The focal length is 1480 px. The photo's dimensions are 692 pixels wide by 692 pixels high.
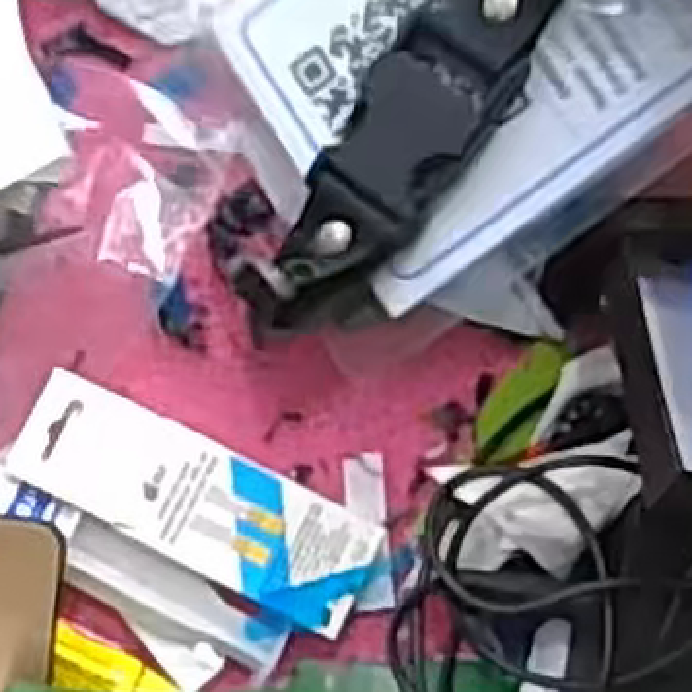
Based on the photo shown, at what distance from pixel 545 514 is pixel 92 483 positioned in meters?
0.12

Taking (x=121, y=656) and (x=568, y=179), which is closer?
(x=568, y=179)

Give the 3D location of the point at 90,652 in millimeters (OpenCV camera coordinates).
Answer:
(-65, 78, 382)

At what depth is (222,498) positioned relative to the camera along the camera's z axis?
38.1 cm

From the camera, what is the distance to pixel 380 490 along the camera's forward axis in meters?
0.40

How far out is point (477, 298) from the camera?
390mm

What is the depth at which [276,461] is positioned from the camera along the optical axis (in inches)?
15.64

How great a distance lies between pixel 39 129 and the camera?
0.32 meters

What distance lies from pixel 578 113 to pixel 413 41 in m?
0.04

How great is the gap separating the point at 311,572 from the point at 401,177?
0.11 metres

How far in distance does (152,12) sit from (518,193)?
11.1cm

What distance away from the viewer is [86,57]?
385mm

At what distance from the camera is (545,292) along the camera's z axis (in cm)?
39.1

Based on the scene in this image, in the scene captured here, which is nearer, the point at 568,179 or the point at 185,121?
the point at 568,179

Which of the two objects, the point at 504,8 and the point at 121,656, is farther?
the point at 121,656

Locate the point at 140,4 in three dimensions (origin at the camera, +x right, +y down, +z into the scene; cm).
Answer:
(-5.4, -9.0, 38.4)

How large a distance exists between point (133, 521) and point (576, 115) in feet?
0.49

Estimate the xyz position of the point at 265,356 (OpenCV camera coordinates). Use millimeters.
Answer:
(-22, 3, 397)

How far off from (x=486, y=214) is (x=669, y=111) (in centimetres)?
5.1

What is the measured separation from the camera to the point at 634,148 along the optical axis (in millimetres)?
336

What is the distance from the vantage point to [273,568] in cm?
38.2
